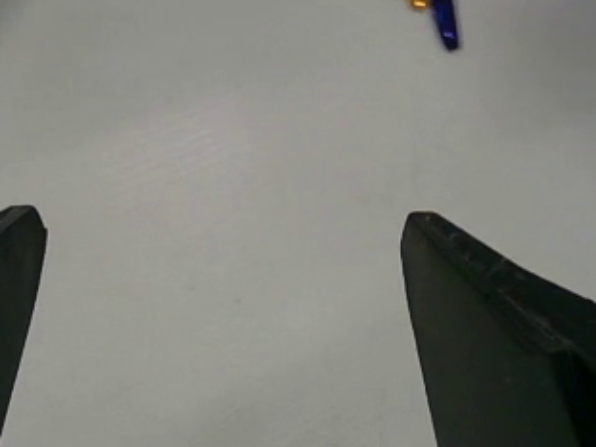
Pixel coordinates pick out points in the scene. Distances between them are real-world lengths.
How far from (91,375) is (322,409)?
0.119 metres

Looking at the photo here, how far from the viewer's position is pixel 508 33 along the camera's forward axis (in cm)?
46.7

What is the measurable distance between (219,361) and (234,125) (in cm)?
11.7

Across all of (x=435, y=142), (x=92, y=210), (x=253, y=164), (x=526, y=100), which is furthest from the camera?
(x=526, y=100)

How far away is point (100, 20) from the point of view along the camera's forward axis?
35.6 cm

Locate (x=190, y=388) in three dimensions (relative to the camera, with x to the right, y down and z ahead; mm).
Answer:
(-51, 77, 363)

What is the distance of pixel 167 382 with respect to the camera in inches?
14.10

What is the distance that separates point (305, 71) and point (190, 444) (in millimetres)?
197

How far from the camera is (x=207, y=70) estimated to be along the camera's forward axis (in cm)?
37.9

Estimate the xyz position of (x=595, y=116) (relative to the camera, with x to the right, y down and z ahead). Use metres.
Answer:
(0.192, -0.070, 0.492)

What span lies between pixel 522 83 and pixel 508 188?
0.069 meters

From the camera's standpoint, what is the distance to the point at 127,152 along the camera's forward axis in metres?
0.357

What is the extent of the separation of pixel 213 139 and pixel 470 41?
18.0 cm

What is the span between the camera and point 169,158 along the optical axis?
0.366 metres

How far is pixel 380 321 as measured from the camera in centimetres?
41.0

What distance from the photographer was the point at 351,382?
0.400 meters

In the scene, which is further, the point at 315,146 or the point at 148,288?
the point at 315,146

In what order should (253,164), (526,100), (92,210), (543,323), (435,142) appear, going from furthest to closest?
(526,100), (435,142), (253,164), (92,210), (543,323)

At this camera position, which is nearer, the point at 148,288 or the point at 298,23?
the point at 148,288

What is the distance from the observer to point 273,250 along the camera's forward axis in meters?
0.387

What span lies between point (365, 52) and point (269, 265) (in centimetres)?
13.4

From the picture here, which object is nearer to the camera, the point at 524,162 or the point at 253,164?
the point at 253,164

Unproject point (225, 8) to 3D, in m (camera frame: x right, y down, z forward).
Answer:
(-0.038, -0.114, 0.386)
